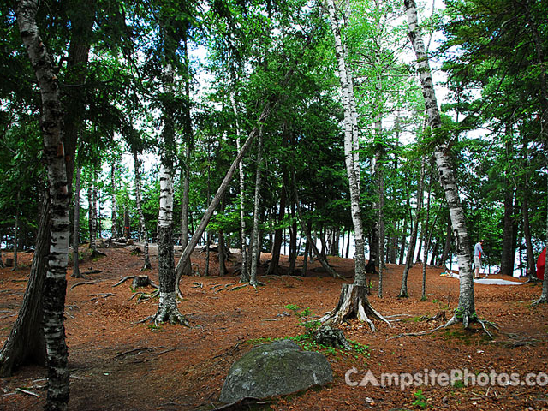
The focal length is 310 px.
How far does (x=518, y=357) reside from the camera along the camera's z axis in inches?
179

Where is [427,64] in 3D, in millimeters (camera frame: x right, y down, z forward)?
(3139, -2871, 6205)

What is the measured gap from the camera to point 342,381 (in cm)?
420

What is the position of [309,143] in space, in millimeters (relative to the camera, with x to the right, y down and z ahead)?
(1803, -3119, 15445)

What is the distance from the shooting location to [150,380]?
4854mm

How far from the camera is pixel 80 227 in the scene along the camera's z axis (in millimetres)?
25188

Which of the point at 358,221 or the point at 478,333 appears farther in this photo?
the point at 358,221

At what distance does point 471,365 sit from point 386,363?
1207 millimetres

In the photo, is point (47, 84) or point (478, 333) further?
point (478, 333)

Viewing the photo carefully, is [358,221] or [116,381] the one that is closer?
[116,381]

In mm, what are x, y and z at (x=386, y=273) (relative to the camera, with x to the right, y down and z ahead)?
(6991, 4215, 18911)

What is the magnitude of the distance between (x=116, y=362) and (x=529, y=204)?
1335 centimetres

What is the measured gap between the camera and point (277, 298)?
480 inches

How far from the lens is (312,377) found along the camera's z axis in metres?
4.11

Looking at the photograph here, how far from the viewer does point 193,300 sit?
1147 cm

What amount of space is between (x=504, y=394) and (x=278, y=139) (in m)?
12.7

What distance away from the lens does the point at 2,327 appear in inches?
302

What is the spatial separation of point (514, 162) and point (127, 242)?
81.9ft

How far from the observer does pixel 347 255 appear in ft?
102

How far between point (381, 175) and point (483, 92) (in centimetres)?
615

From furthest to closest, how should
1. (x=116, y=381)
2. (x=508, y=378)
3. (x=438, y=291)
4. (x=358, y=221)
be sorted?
(x=438, y=291), (x=358, y=221), (x=116, y=381), (x=508, y=378)

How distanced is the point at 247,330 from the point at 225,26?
24.0ft

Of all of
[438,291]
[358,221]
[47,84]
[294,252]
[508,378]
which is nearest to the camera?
[47,84]
